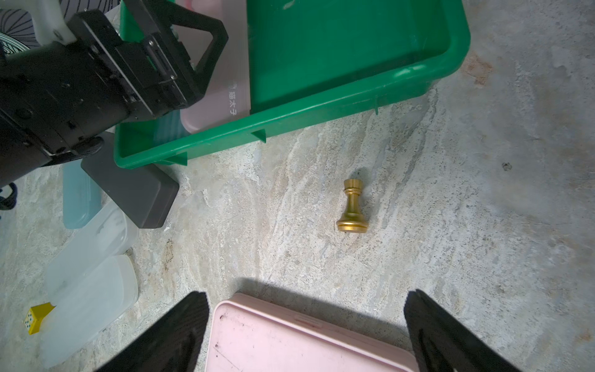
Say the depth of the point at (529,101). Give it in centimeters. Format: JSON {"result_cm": 16.7}
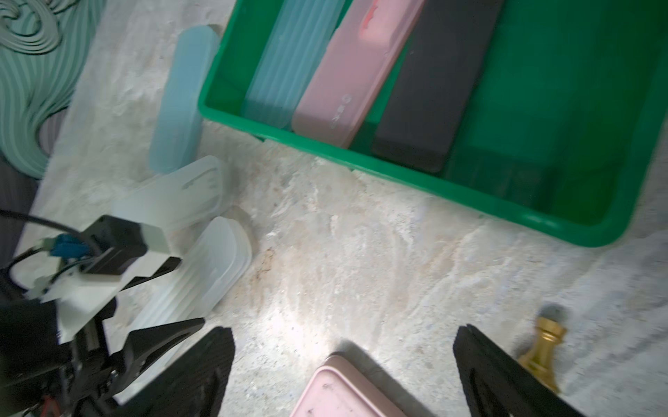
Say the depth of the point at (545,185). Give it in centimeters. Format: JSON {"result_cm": 19.1}
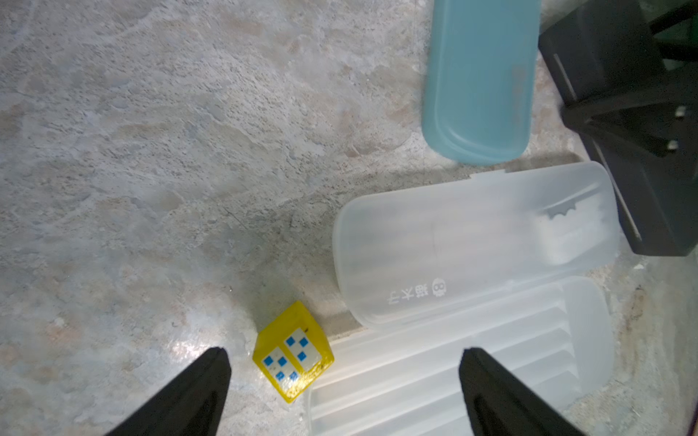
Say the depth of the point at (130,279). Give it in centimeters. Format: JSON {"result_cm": 12.8}
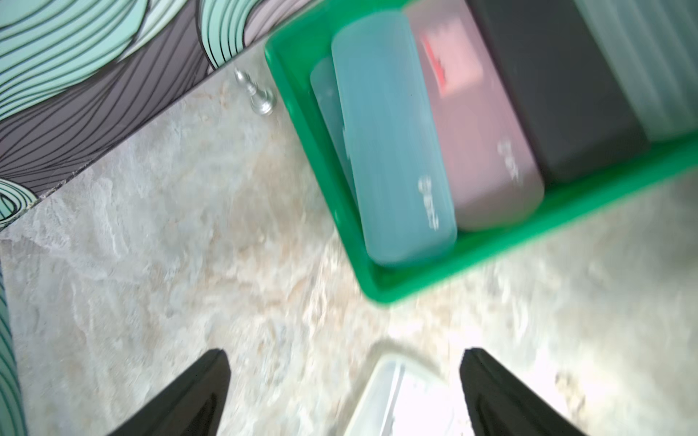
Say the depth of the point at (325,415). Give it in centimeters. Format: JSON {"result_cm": 23.9}
